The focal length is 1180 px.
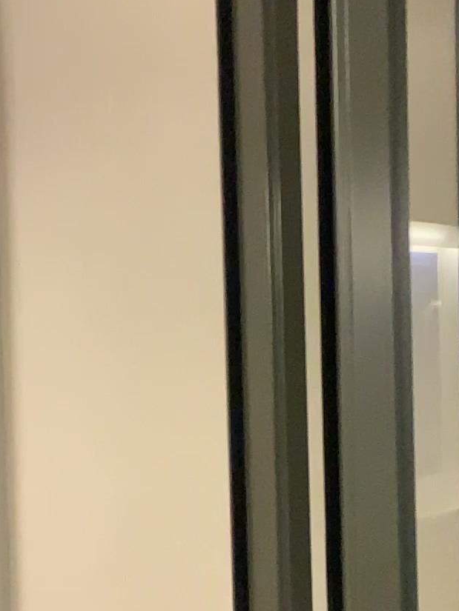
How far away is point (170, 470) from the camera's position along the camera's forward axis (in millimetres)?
2651

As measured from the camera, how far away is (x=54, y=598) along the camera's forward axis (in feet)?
9.50

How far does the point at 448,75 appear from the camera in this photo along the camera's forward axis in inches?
45.2

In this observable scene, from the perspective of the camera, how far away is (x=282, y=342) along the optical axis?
1223 mm

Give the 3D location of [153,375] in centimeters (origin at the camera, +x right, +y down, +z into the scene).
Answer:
(-17, 16, 268)

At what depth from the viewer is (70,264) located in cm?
286

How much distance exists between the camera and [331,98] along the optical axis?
115cm

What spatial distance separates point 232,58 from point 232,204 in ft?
0.48

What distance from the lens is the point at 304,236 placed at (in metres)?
1.19

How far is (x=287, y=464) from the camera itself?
1214 mm

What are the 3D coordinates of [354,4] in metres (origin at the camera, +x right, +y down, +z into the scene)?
(0.12, -0.28, 1.12)

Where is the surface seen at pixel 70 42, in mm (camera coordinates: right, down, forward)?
(-376, -623, 2868)

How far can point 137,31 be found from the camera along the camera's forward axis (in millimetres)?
2721
